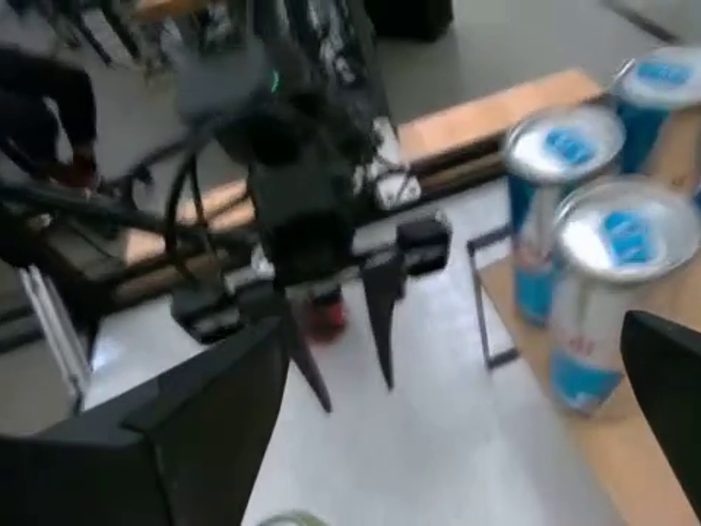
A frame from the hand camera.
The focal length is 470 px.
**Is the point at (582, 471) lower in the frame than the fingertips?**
yes

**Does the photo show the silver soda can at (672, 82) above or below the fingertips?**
above

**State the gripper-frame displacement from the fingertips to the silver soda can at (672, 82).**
12cm right / 6cm up / 16cm forward

